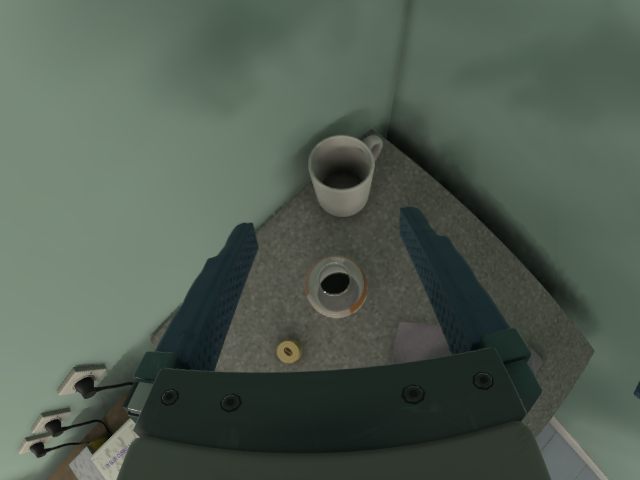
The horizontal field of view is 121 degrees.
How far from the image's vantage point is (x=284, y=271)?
0.422m

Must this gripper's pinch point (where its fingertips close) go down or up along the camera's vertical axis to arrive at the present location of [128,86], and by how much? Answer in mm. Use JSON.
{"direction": "up", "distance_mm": 91}

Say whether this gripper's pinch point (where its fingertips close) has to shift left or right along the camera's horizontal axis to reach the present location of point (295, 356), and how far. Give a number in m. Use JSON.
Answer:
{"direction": "left", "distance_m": 0.036}

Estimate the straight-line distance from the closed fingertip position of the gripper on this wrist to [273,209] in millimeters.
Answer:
288

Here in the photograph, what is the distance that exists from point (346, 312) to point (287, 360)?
151mm

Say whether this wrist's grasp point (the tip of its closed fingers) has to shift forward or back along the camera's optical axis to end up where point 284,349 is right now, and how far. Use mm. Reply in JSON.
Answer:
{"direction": "forward", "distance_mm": 210}

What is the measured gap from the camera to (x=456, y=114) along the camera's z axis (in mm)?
374

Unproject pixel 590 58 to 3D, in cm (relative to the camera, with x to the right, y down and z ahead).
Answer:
(24.3, -16.3, 15.9)

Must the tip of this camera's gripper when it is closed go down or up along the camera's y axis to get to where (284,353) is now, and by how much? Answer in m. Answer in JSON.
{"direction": "down", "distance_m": 0.155}

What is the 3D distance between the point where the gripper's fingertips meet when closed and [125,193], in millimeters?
171

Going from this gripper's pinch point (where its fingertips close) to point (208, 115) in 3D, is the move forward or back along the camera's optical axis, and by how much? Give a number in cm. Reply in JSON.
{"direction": "forward", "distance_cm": 5.5}

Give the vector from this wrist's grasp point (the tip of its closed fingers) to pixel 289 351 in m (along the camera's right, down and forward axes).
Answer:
(-0.044, 0.152, 0.209)

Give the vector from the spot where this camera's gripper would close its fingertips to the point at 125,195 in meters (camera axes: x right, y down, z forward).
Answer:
(-0.163, -0.030, 0.044)

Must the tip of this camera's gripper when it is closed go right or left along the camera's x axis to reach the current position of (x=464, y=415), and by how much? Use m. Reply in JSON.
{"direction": "right", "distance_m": 0.023}

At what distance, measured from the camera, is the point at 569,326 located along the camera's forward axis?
1.169ft

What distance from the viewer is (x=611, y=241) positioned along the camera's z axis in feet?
0.878

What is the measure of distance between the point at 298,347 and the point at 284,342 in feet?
0.064

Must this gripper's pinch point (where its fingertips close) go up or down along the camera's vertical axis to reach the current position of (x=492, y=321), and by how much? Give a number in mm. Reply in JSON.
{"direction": "down", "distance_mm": 31}

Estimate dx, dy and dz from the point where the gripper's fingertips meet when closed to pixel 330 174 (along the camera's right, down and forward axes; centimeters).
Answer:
(1.2, -9.1, 27.9)
